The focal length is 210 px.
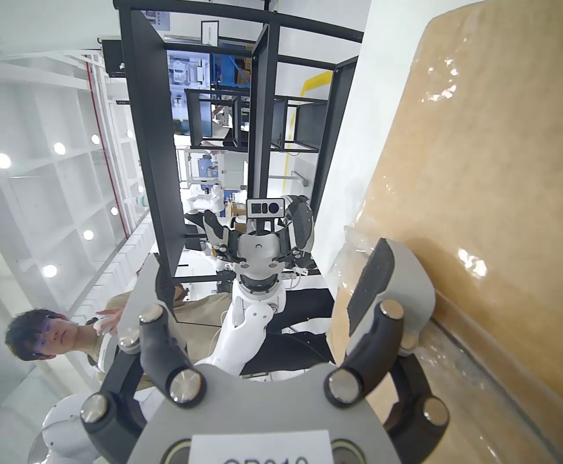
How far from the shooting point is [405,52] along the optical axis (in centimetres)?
29.8

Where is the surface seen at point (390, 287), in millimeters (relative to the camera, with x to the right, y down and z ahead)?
(41, 21, 77)

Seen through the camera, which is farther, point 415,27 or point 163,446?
point 415,27

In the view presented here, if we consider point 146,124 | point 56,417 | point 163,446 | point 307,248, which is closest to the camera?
point 163,446

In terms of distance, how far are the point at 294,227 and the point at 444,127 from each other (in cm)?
19.2

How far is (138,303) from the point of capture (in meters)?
0.086

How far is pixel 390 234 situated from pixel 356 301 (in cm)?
4.9

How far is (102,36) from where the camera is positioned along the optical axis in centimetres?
260.8

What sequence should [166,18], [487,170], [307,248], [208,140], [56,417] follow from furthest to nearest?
[166,18] > [208,140] > [56,417] > [307,248] > [487,170]

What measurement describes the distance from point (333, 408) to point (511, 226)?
0.080 metres

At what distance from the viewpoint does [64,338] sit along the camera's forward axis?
76.3 centimetres

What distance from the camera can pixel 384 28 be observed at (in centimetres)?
33.3

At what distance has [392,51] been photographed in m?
0.322

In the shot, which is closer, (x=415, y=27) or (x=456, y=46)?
(x=456, y=46)

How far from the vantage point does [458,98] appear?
80mm

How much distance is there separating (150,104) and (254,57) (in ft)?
1.282

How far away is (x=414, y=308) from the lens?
2.97 inches

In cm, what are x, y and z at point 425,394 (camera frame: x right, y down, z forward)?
(4.7, 5.3, 6.5)

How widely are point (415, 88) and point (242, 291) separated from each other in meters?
0.341

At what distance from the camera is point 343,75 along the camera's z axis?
739 mm

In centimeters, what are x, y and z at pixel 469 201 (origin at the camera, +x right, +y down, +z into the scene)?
(7.3, -1.1, 7.9)

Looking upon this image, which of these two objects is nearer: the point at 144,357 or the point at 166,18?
the point at 144,357

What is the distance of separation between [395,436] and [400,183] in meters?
0.102
